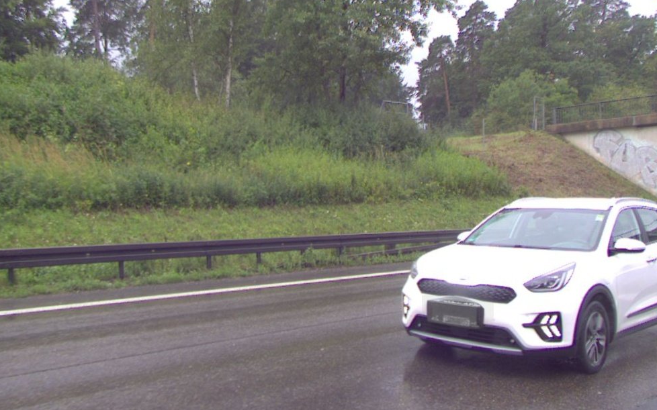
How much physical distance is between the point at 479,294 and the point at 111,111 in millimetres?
15150

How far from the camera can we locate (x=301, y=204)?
19145mm

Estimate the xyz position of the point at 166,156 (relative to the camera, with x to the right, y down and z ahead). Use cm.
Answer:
(-443, -128, 1787)

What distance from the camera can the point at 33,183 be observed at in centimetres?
1392

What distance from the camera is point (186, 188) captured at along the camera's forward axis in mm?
16244

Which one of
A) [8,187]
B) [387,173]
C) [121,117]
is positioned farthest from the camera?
[387,173]

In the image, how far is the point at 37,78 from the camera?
1851 centimetres

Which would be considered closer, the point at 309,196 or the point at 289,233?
the point at 289,233

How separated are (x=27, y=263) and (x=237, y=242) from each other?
4.44m

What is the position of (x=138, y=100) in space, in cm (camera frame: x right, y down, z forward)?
(-601, -319, 2053)

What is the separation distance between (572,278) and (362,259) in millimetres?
10169

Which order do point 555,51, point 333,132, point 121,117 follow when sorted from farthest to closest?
point 555,51, point 333,132, point 121,117

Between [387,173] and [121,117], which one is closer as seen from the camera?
[121,117]

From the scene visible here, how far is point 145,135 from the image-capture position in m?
18.8

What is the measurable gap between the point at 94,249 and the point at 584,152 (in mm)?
32192

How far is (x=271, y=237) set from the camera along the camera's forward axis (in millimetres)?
14278

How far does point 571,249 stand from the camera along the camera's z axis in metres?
6.62

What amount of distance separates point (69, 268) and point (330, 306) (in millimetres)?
5214

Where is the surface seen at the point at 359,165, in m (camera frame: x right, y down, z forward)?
(0.96, -1.27, 22.28)

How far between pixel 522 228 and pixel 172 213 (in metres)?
9.13

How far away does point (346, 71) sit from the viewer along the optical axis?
29.1m

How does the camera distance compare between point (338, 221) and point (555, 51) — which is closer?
point (338, 221)

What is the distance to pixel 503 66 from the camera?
72.0 metres
